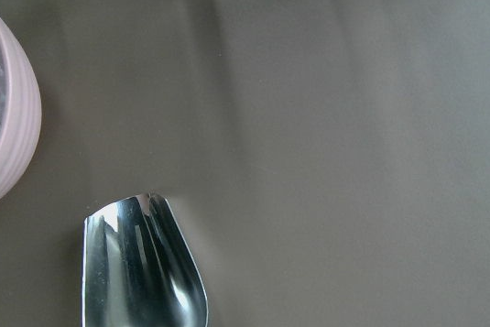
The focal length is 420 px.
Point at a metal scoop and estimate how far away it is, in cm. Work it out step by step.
Pixel: (145, 299)
Edges: (82, 308), (207, 308)
Size in the image = 207 - 82 = 125 px
Real size: about 9.8 cm
Depth = focal length * real size / size in the image = 420 * 9.8 / 125 = 32.9 cm
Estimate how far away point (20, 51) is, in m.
0.301
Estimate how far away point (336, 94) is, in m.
0.362
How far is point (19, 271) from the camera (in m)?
0.364
